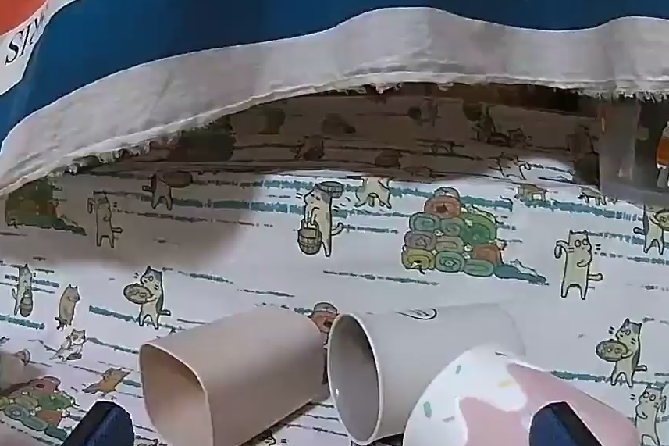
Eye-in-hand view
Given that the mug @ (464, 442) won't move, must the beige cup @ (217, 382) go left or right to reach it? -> right
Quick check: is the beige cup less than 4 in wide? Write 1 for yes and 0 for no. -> 1
